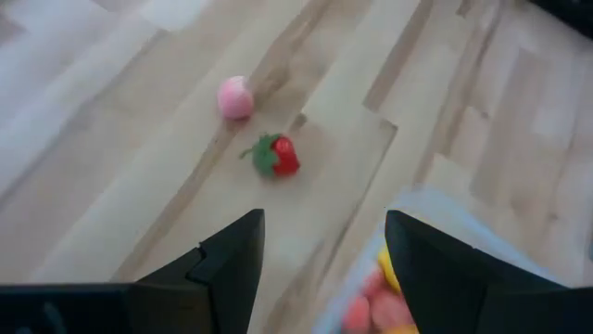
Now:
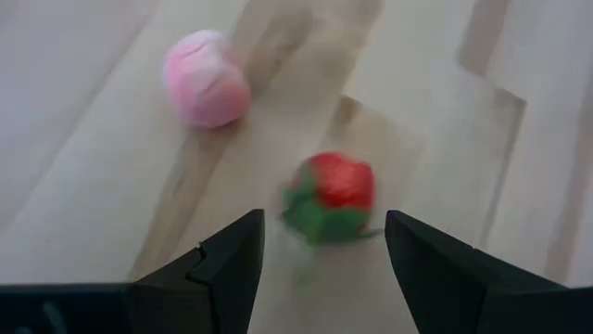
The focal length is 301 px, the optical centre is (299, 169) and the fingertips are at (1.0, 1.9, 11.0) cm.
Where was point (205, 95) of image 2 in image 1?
[235, 102]
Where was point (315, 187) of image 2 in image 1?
[271, 144]
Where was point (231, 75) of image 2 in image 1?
[247, 95]
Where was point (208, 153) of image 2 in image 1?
[230, 132]
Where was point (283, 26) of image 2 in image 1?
[276, 74]
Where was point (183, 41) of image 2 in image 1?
[229, 78]
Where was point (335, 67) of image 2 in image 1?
[298, 99]
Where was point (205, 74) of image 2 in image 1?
[236, 93]
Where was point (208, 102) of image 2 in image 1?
[235, 105]
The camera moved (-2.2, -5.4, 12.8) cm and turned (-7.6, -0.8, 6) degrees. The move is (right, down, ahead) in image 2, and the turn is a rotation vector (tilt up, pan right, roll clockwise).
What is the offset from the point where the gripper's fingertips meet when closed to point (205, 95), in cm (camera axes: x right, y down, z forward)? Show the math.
In image 1: (235, 102)
Lens distortion: small
Corrected for the turn = (235, 102) rotated by (7.6, 0.8, -6) degrees = (228, 66)
Disparity in y = 66 − 95 = -29 px
Pixels from centre = 66 − 169 = -103 px
Depth = (focal length × move down − pixels from centre × move ahead) / disparity = (301 × (-5.4) − (-103) × 12.8) / (-29) = (-1625.4 − (-1318.4)) / (-29) = -307 / (-29) = 10.6 cm
Right of the camera = (x − centre x) × depth / focal length = (205 − 299) × 10.6 / 301 = -3.3 cm
Down from the camera = (y − centre y) × depth / focal length = (95 − 169) × 10.6 / 301 = -2.6 cm
From the fingertips = (right, down, depth) − fingertips = (-3.3, -2.6, 10.6) − (1.0, 1.9, 11.0) = (-4.3, -4.5, -0.4) cm
Between the fingers? no
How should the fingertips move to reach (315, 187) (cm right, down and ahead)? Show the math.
In image 1: (271, 144)
Lens distortion: small
Corrected for the turn = (271, 144) rotated by (7.6, 0.8, -6) degrees = (270, 106)
Disparity in y = 106 − 187 = -81 px
Pixels from centre = 106 − 169 = -63 px
Depth = (focal length × move down − pixels from centre × move ahead) / disparity = (301 × (-5.4) − (-63) × 12.8) / (-81) = (-1625.4 − (-806.4)) / (-81) = -819 / (-81) = 10.1 cm
Right of the camera = (x − centre x) × depth / focal length = (315 − 299) × 10.1 / 301 = 0.5 cm
Down from the camera = (y − centre y) × depth / focal length = (187 − 169) × 10.1 / 301 = 0.6 cm
From the fingertips = (right, down, depth) − fingertips = (0.5, 0.6, 10.1) − (1.0, 1.9, 11.0) = (-0.5, -1.3, -0.9) cm
Between the fingers? maybe
